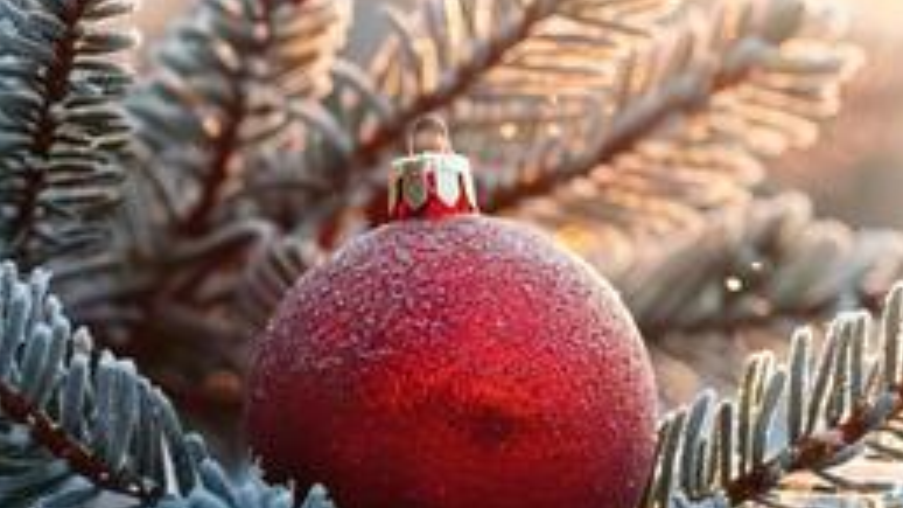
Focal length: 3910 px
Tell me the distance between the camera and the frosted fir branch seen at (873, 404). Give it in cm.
67.5
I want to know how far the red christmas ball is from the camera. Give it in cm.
66.6
